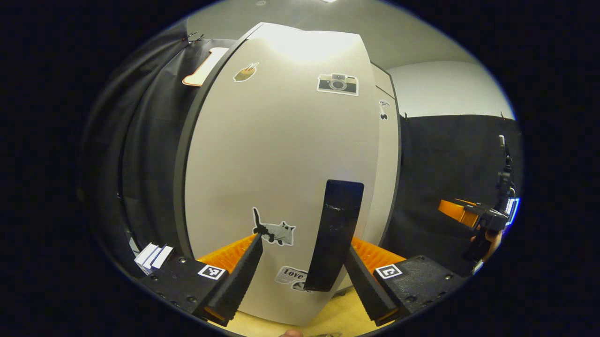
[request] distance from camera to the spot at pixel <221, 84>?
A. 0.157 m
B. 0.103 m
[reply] A.
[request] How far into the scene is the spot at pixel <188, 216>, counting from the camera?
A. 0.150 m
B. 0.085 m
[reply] A.
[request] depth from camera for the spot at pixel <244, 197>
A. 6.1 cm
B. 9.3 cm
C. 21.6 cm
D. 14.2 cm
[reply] D.
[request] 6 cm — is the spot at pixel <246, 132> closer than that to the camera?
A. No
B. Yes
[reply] A.
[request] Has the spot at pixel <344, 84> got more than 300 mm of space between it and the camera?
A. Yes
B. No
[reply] B.
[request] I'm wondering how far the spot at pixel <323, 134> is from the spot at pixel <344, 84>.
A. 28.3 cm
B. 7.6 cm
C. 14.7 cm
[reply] B.
